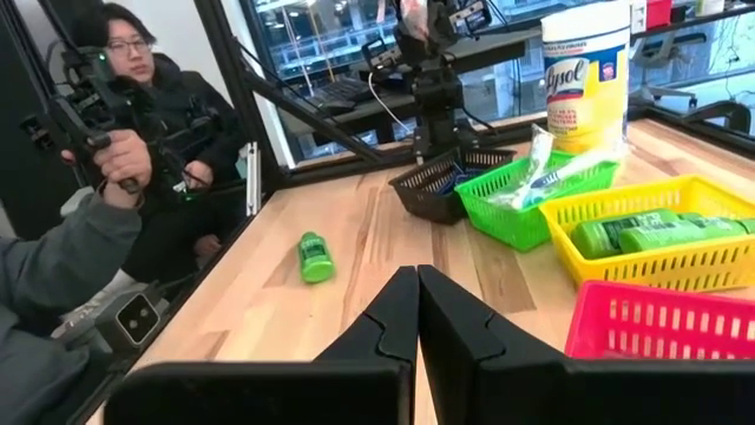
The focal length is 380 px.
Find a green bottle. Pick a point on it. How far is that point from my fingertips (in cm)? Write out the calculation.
Where the fingertips would meet: pixel (421, 278), depth ≈ 10.9 cm
Green bottle: pixel (315, 263), depth ≈ 45.6 cm
Ahead = object depth - fingertip depth = 45.6 - 10.9 = 34.7 cm
Right of the fingertips ≈ -9.3 cm
Down from the fingertips ≈ 4.1 cm
Total distance = √(ahead² + right² + down²) = √(34.7² + (-9.3)² + 4.1²) = 36.2 cm
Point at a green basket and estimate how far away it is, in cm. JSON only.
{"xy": [517, 228], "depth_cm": 39.4}
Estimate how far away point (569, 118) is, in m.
0.557
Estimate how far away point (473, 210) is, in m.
0.452
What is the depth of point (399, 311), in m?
0.075
